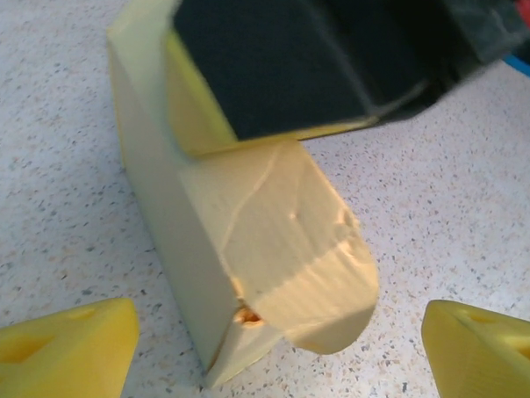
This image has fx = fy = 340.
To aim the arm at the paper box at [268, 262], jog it 3 mm left and 12 mm up.
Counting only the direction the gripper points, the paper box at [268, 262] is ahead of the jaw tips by 9 mm.
